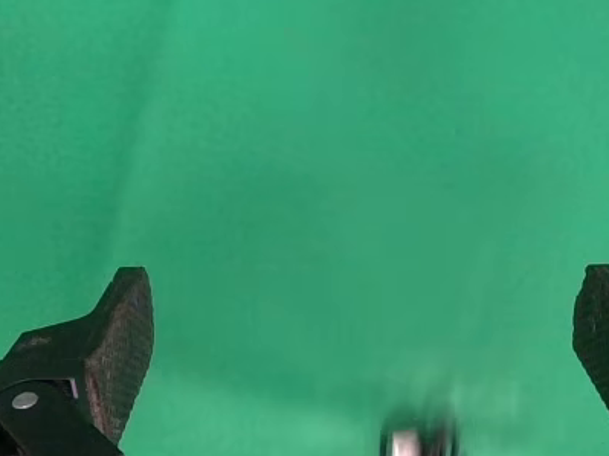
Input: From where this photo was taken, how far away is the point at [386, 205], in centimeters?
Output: Roughly 29.7 centimeters.
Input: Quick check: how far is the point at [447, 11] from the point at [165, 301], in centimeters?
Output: Roughly 17.9 centimeters.
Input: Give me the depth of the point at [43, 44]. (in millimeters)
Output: Roughly 281 millimeters.
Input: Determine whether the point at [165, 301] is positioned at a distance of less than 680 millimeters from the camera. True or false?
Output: True.
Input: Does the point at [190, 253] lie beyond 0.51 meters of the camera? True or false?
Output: False.
